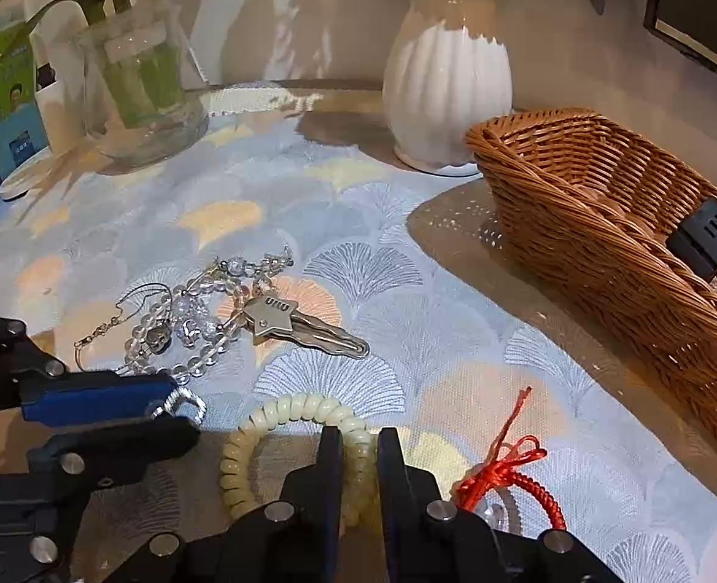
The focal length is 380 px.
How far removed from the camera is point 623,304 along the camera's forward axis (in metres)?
0.14

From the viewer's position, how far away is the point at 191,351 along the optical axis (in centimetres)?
15.4

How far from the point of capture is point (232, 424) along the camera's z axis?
0.13 meters

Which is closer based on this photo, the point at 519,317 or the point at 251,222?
the point at 519,317

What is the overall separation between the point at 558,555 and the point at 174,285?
19.9 cm

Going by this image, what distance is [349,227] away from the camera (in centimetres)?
21.5

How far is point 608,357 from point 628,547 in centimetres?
8.8

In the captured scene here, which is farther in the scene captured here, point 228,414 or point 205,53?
point 205,53

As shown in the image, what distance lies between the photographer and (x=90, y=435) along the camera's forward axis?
0.281ft

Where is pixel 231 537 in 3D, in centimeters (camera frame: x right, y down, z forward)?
(-2.7, 5.1, 6.3)

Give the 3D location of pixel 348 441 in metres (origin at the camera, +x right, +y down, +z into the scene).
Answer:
(-0.004, 0.051, 0.121)

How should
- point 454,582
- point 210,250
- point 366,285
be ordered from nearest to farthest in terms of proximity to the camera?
point 454,582, point 366,285, point 210,250

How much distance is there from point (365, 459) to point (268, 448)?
3.5 centimetres

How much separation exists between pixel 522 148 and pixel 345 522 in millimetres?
198

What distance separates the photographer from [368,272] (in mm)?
188

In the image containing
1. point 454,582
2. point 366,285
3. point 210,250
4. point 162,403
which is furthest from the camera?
point 210,250

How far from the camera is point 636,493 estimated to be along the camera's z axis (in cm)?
10.1

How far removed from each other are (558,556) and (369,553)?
6.4cm

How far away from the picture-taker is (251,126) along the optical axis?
337 mm

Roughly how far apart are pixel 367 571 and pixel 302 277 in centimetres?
13.4

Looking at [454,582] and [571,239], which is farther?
[571,239]

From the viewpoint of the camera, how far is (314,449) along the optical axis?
0.12m

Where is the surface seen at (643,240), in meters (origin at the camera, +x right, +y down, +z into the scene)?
(0.103, -0.023, 0.108)
